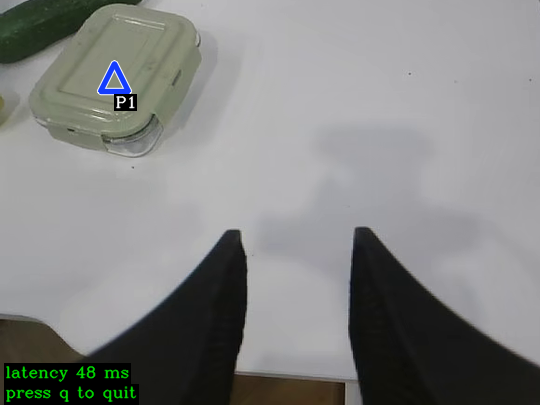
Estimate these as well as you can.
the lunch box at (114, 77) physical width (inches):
4
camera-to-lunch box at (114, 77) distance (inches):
15
